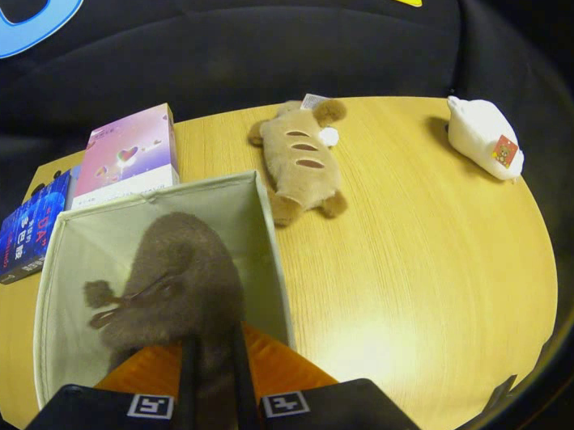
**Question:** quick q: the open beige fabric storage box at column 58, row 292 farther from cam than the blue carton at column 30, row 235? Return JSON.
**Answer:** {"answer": false}

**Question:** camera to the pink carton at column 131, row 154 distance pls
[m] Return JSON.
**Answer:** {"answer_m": 0.327}

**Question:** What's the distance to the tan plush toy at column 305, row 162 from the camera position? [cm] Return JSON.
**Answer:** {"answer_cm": 34.9}

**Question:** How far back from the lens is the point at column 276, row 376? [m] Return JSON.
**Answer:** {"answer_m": 0.088}

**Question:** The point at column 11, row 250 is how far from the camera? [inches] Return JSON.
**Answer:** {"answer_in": 10.4}

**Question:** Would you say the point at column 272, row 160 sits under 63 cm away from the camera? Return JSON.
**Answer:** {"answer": true}

